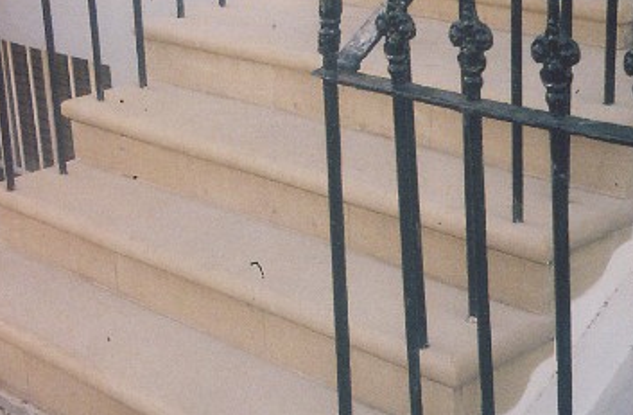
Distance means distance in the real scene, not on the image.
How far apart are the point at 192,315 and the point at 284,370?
0.39 m

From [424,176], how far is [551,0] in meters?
1.32

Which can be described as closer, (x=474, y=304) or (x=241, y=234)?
(x=474, y=304)

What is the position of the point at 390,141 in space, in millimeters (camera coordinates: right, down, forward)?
(224, -204, 4037)

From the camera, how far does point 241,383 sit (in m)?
3.51

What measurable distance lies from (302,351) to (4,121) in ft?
5.10

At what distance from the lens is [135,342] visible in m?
3.75

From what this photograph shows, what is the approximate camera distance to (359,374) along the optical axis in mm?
3389

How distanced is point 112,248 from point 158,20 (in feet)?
3.85

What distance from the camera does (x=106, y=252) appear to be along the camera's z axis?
4055 mm

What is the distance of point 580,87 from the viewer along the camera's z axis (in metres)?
3.81

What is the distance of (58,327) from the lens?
3.86 metres

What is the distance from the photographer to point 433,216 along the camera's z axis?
3490mm

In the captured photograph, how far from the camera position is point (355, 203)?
145 inches

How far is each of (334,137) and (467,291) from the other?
78 centimetres

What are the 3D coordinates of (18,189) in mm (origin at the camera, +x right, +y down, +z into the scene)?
(-1020, -61, 4408)

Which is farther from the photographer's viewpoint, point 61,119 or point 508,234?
point 61,119

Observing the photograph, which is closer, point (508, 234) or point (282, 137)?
point (508, 234)

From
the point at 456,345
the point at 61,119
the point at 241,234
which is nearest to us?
the point at 456,345

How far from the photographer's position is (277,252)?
149 inches

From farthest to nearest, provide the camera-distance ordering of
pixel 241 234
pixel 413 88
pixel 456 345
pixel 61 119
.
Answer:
pixel 61 119, pixel 241 234, pixel 456 345, pixel 413 88

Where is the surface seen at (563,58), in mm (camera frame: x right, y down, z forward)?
(455, -275, 2450)

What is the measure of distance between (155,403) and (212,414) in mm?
178
